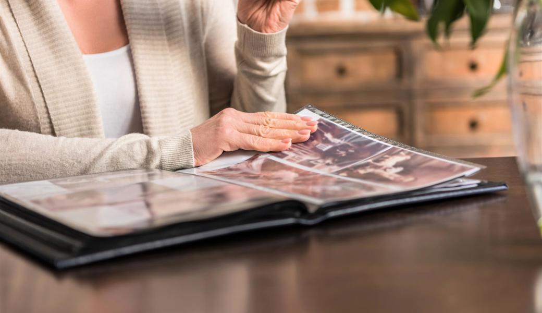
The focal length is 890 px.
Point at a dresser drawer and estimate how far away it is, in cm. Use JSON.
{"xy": [347, 68], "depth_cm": 285.5}
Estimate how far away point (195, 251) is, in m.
0.865
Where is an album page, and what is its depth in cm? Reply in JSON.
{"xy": [336, 166], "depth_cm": 104.5}
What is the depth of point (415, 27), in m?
2.798
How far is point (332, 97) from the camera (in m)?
2.865
